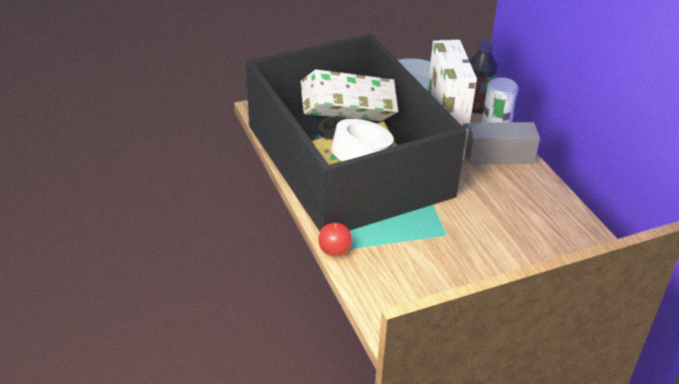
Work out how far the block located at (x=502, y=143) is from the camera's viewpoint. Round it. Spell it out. One hundred eighty-one centimetres
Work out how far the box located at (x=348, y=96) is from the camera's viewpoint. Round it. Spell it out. One hundred seventy-three centimetres
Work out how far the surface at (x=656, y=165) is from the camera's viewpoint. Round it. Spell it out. One hundred seventy-two centimetres
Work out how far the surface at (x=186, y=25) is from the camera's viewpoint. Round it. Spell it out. Four hundred one centimetres
